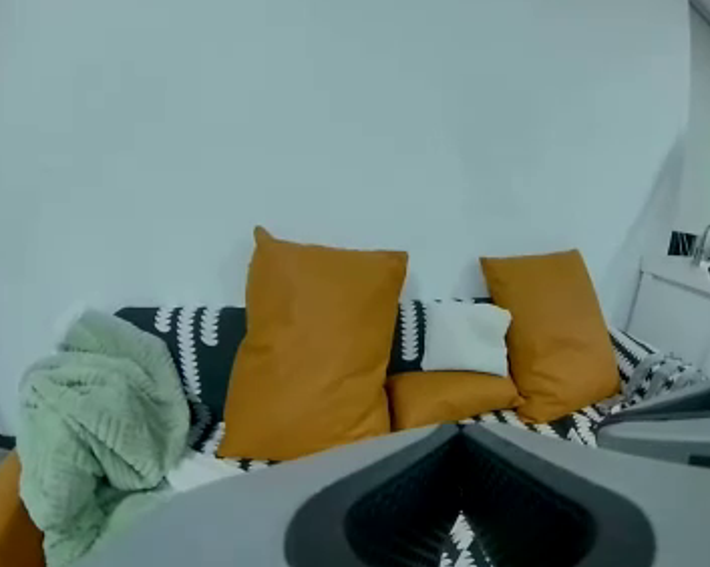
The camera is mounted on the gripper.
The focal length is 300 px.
So which is further, point (513, 39) or point (636, 208)?
Answer:
Point (636, 208)
Along the optical axis, what's the offset from point (254, 127) to point (536, 254)?
Answer:
About 154 millimetres
Give me the depth of the sofa @ (198, 332).
Answer:
About 808 millimetres
Give the depth of point (274, 111) relative to the camera.
Answer:
About 732 millimetres
At what distance from the camera does point (459, 101) appear?
Answer:
About 745 millimetres
How far from the camera would you say point (393, 131) is?
Answer:
About 764 millimetres
